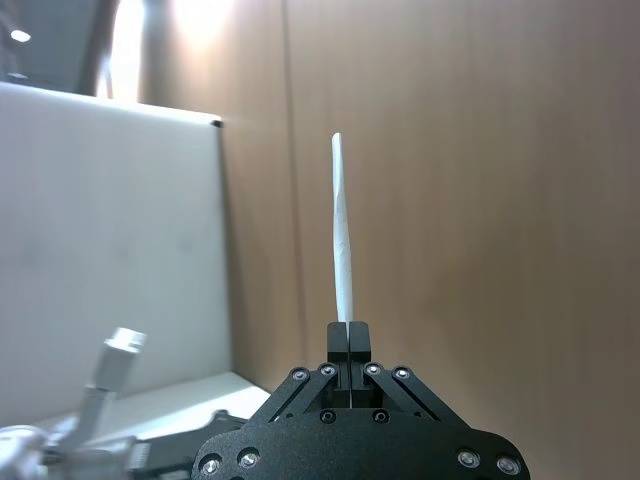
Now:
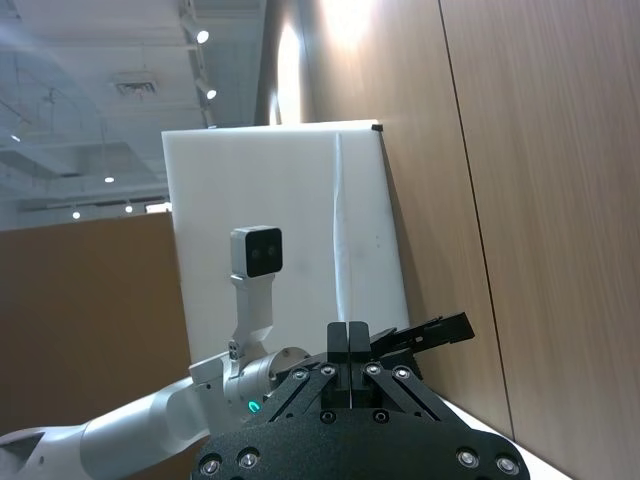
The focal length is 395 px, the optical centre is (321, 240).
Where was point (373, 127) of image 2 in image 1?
[213, 122]
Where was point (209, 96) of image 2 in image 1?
[16, 37]
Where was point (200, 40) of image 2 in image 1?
out of view
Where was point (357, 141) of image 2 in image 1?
[196, 134]
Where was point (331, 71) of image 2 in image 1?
[176, 54]
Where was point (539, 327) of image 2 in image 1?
[334, 317]
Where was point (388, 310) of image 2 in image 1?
[209, 300]
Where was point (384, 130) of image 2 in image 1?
[223, 127]
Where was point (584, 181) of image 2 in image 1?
[374, 203]
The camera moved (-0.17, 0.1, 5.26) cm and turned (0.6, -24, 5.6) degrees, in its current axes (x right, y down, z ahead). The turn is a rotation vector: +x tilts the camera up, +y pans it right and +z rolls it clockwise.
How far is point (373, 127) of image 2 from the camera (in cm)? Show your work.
Same point in image 1: (213, 122)
Lens distortion: small
Without the rotation = (213, 122) rotated by (-0.6, 24, -5.6) degrees = (371, 133)
Shift in y = 133 - 127 = 6 px, too small to triangulate
Estimated depth: about 101.9 cm
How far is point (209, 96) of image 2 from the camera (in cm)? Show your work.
Same point in image 1: (16, 37)
Lens distortion: small
Without the rotation = (16, 37) rotated by (-0.6, 24, -5.6) degrees = (212, 98)
Shift in x = 212 - 209 = 3 px, too small to triangulate
Estimated depth: about 355.7 cm
